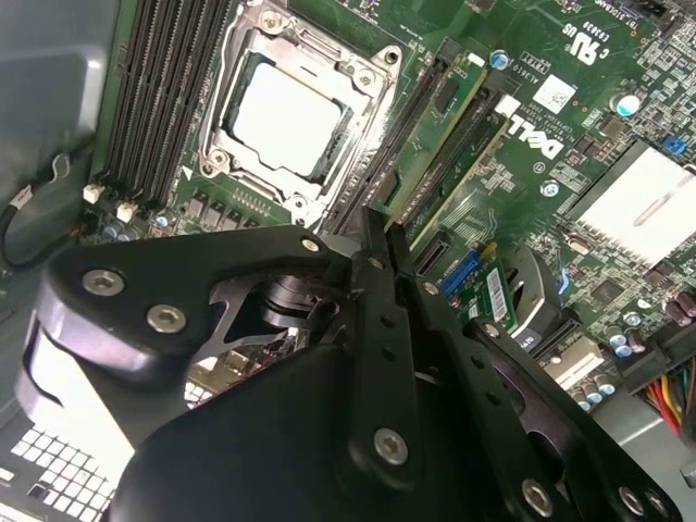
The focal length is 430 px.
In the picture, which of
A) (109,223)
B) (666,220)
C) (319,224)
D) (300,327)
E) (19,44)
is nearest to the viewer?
(300,327)

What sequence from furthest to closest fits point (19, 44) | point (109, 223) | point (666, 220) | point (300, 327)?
point (109, 223), point (666, 220), point (19, 44), point (300, 327)

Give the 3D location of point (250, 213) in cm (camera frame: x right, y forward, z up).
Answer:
(-5.3, 23.7, 2.4)

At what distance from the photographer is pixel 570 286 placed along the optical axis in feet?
0.731

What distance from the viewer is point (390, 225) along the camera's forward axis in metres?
0.163

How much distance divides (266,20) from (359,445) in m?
0.178

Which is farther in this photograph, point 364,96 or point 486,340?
point 364,96

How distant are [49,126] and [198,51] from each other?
3.15 inches

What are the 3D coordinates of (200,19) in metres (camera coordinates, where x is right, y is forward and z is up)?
(-0.064, 0.187, 0.105)

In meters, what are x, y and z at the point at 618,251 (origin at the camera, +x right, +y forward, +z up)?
(0.133, 0.209, 0.003)

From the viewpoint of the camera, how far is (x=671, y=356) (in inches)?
8.28

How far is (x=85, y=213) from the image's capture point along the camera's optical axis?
258 millimetres

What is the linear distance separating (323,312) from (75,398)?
0.061m

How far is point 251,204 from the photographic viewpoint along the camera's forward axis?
23.4 centimetres

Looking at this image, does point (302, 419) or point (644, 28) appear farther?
point (644, 28)

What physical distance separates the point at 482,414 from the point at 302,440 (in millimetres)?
34

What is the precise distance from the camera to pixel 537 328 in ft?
0.521

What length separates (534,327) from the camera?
15.8cm

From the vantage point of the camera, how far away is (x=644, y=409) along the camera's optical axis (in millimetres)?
229

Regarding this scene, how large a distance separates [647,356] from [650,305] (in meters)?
0.027

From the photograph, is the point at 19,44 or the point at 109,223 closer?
the point at 19,44

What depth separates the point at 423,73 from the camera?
7.25 inches

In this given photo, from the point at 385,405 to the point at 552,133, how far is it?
0.533 ft
